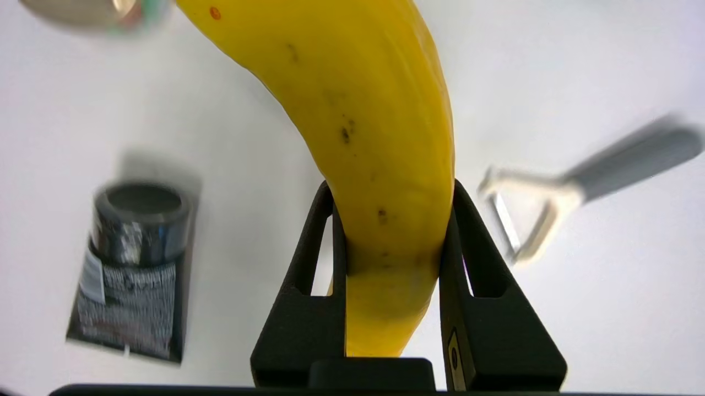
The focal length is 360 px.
The distance from the camera to the point at (18, 92) is 8.3in.
The banana @ (358, 110) is at a depth of 2.9in.
The distance from the camera to the point at (667, 150) is 9.2in.
The grey handle @ (638, 163) lies at roughly 9.3in from the camera.
